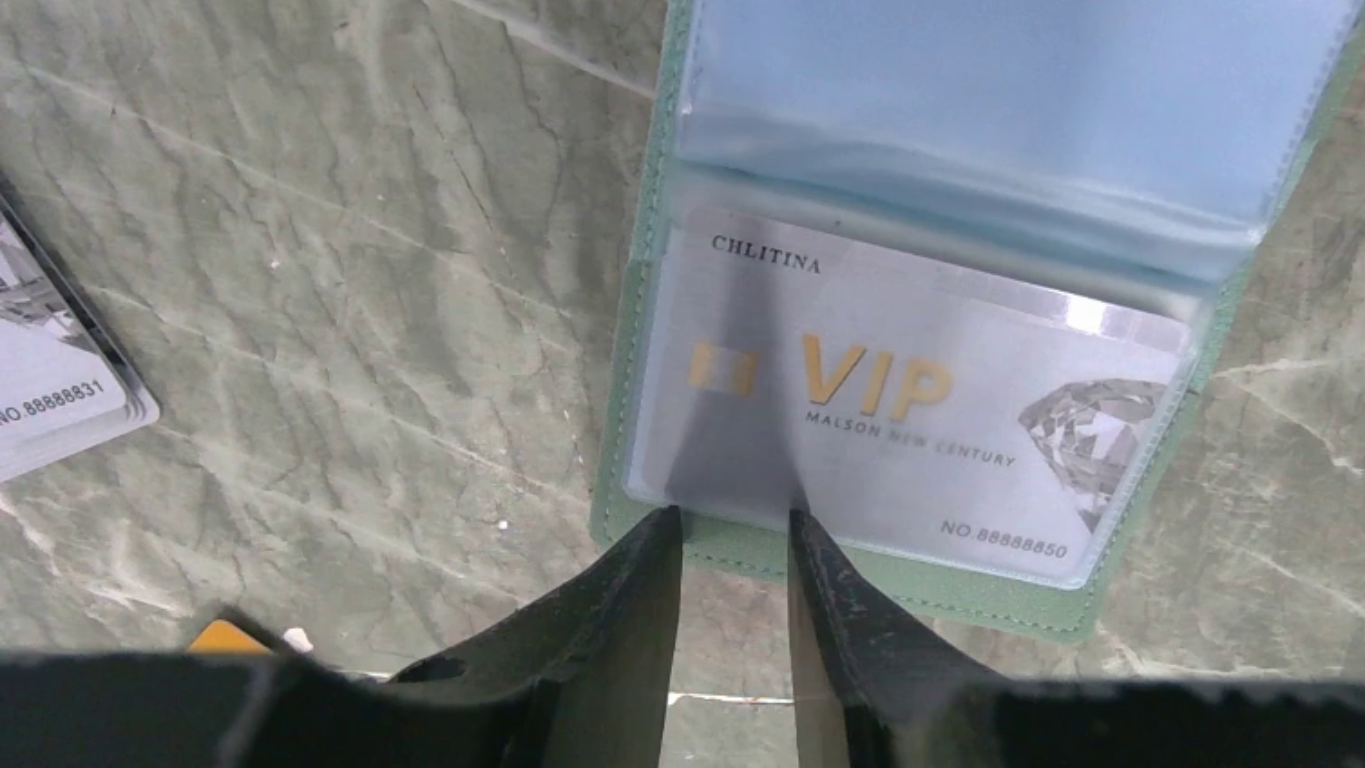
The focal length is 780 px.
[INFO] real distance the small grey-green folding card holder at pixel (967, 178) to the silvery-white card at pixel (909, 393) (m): 0.04
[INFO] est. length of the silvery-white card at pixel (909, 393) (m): 0.09
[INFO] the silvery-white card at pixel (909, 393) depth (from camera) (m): 0.14
